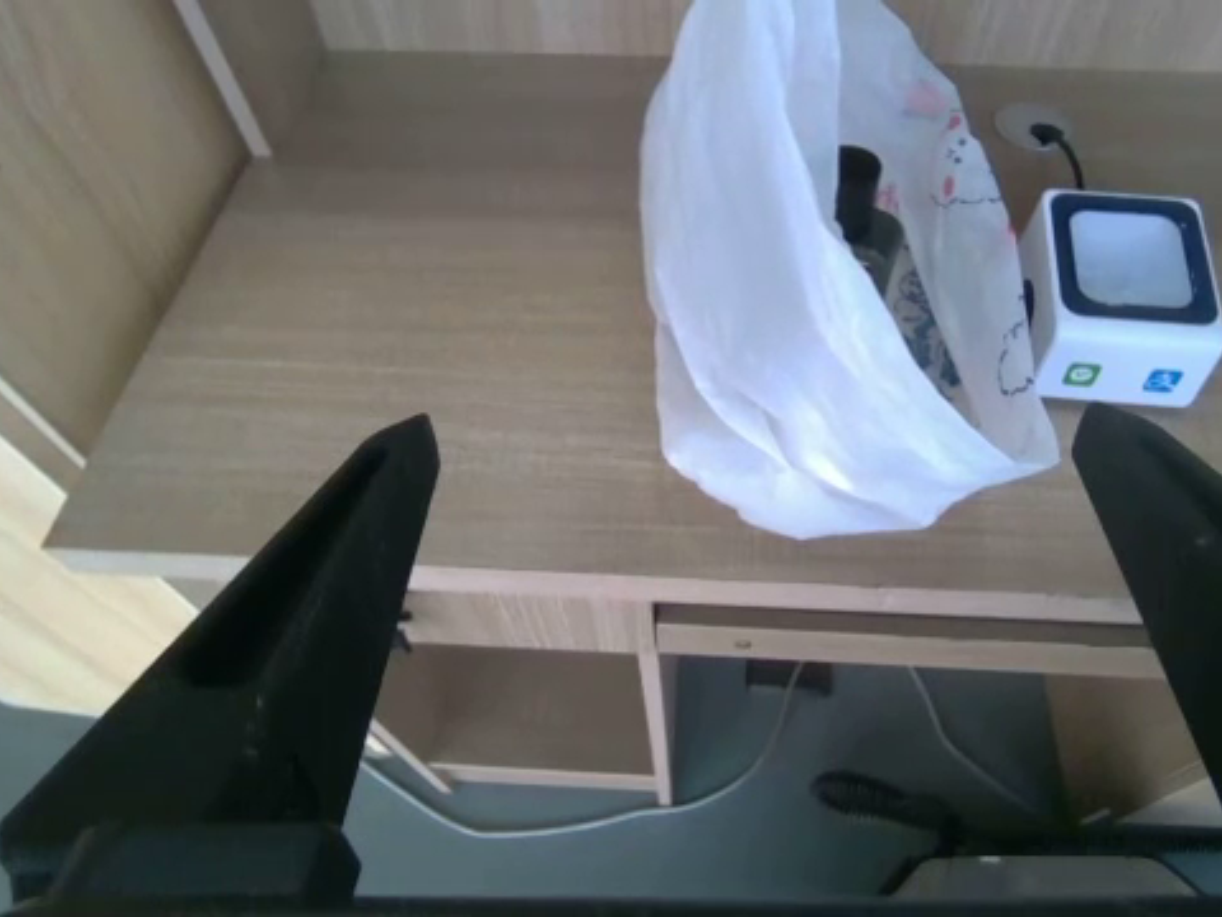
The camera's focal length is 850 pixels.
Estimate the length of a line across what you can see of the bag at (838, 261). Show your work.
True size ≈ 20.6 cm
Opposite edges: (646, 279), (1014, 246)
Apparent size = sqrt((1014 - 646)^2 + (279 - 246)^2) = 369 px
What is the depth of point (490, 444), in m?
0.47
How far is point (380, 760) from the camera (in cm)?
106.9
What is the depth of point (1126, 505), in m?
0.12
